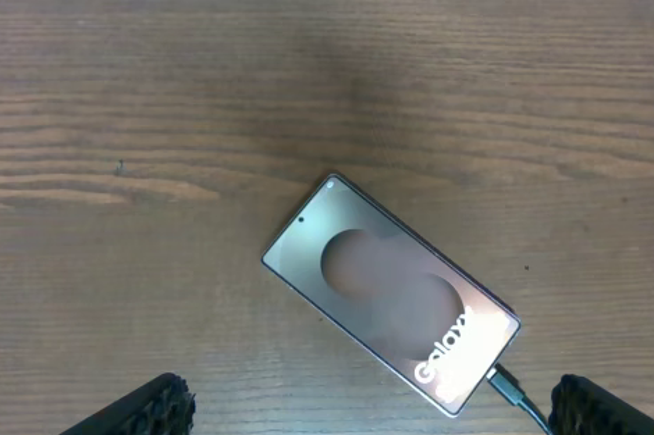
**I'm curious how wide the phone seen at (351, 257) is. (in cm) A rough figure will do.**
8 cm

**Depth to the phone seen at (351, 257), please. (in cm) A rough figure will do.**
29 cm

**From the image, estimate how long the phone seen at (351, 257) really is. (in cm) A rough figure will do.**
16 cm

